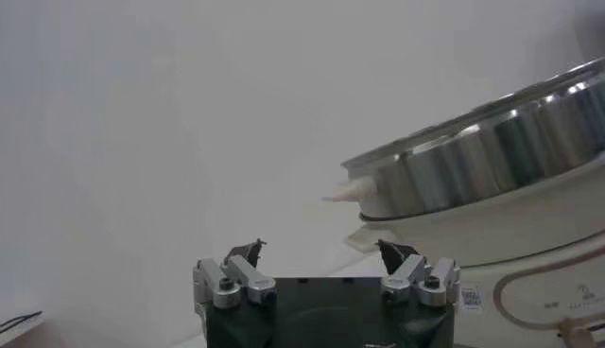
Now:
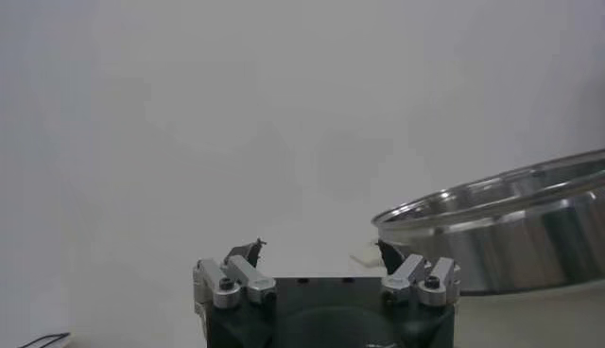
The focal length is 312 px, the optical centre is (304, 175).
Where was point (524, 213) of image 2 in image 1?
[478, 126]
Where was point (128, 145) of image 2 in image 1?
[86, 113]
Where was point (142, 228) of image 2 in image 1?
[110, 199]
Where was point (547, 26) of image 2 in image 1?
out of view
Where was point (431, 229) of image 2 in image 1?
[396, 155]
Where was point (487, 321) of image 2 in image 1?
[449, 235]
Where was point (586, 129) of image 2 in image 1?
[539, 79]
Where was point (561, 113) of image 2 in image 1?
[517, 65]
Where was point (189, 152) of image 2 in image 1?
[154, 118]
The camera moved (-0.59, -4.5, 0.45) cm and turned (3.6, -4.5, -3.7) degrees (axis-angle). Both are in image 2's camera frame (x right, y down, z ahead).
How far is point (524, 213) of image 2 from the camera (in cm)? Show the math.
Match in image 1: (478, 126)
Lens distortion: small
With the camera's turn undone = (478, 126) rotated by (-3.6, 4.5, 3.7) degrees = (513, 157)
Shift in y = 157 − 213 = -56 px
Pixels from centre = 157 − 175 = -18 px
Depth = (focal length × move down − pixels from centre × move ahead) / shift = (312 × (-4.5) − (-18) × 0.45) / (-56) = (-1404 − (-8.1)) / (-56) = -1395.9 / (-56) = 24.9 cm
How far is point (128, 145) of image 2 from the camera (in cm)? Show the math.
Match in image 1: (86, 113)
Lens distortion: small
With the camera's turn undone = (86, 113) rotated by (-3.6, 4.5, 3.7) degrees = (126, 123)
Shift in y = 123 − 145 = -22 px
Pixels from centre = 123 − 175 = -52 px
Depth = (focal length × move down − pixels from centre × move ahead) / shift = (312 × (-4.5) − (-52) × 0.45) / (-22) = (-1404 − (-23.4)) / (-22) = -1380.6 / (-22) = 62.8 cm
